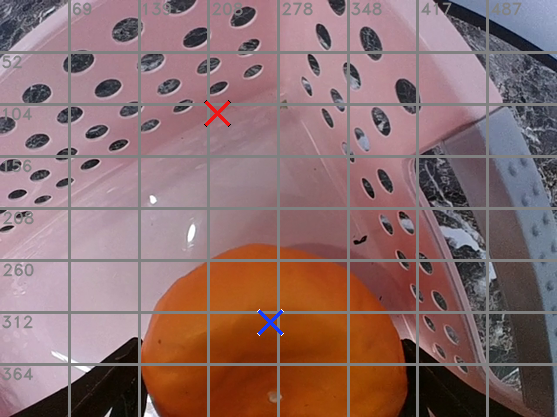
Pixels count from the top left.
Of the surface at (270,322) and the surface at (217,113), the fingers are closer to the surface at (270,322).
